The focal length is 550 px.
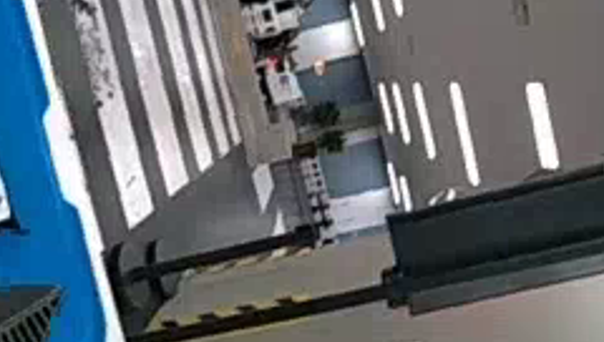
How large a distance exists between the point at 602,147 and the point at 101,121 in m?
3.023

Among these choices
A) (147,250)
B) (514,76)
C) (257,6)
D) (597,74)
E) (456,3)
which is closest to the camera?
(147,250)

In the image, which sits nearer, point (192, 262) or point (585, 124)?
point (192, 262)

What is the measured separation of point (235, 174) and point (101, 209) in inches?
130.73

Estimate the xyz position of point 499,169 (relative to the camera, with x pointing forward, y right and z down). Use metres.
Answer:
(5.638, 1.973, -0.022)

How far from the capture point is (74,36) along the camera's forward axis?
2444mm

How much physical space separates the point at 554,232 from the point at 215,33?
5.427 m

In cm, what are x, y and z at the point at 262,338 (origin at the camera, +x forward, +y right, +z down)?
(255.3, -18.5, 76.7)

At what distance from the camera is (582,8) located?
3370 millimetres

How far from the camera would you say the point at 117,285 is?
239.2 centimetres

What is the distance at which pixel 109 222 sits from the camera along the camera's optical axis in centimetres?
245.2

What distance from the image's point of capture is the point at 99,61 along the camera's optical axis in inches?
105.76

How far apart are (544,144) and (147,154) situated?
3085 millimetres

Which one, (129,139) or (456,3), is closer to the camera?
(129,139)

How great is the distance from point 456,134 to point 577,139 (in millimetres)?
2950

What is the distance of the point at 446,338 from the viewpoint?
252.5 cm

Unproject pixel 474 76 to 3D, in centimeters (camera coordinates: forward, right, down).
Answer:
(573.0, 177.6, -98.7)

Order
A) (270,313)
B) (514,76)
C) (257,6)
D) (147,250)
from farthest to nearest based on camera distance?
1. (257,6)
2. (514,76)
3. (147,250)
4. (270,313)

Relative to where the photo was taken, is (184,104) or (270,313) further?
(184,104)

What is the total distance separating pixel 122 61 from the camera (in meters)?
2.989

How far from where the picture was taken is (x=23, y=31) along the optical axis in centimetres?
40.1

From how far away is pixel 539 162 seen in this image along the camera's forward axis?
4.574 metres

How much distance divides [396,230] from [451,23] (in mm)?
4819
